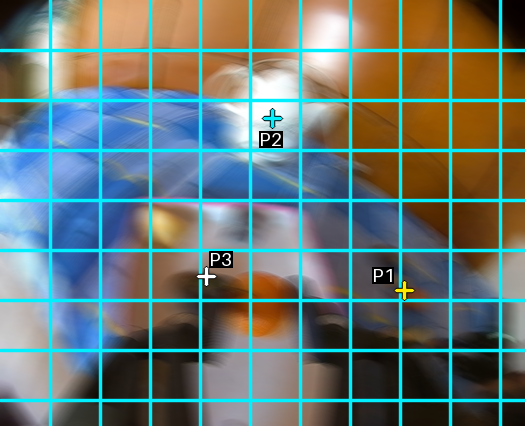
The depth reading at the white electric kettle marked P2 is twenty-nine centimetres.
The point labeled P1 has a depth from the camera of twenty-eight centimetres.
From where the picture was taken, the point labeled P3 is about seventeen centimetres away.
